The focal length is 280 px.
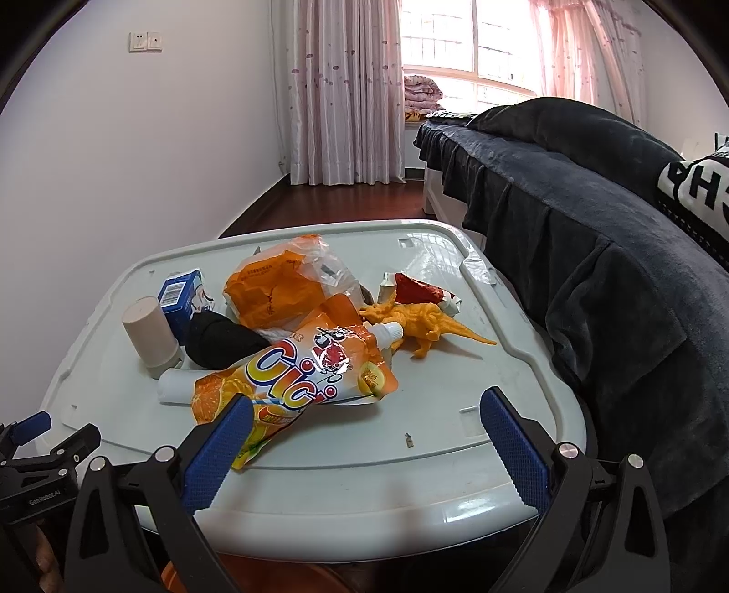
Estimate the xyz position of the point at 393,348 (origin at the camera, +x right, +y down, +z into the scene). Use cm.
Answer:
(2.3, 2.9, 24.7)

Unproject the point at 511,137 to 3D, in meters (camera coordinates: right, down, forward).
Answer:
(0.359, -0.441, 0.522)

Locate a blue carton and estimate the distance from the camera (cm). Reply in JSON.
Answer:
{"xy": [182, 297], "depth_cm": 25.7}

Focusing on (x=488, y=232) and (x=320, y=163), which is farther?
(x=320, y=163)

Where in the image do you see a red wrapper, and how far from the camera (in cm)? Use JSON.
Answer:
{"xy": [419, 288], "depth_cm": 26.0}

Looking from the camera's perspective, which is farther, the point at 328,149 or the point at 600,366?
the point at 328,149

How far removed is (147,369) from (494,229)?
52.2 cm

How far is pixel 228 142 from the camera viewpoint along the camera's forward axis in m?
1.026

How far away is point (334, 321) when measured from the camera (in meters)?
0.204

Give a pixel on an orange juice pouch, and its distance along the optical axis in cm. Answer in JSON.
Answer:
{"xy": [296, 379], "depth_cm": 17.3}

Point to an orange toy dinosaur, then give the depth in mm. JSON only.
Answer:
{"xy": [424, 324], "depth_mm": 239}

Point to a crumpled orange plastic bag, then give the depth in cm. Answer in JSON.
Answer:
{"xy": [278, 292], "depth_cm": 22.2}

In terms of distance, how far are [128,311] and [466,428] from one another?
1.074ft

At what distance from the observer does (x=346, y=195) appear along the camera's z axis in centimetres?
169.8

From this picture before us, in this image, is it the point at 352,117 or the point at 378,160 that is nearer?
the point at 352,117

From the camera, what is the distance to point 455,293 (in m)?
0.323

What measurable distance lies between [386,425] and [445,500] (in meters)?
0.074

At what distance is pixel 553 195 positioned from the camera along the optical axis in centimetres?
26.3

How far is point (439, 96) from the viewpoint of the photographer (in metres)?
1.534

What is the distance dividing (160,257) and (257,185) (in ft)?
4.005

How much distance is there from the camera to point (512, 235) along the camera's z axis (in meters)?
0.375

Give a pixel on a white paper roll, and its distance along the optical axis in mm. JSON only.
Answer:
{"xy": [176, 388], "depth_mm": 210}

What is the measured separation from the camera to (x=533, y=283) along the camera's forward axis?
1.035 ft
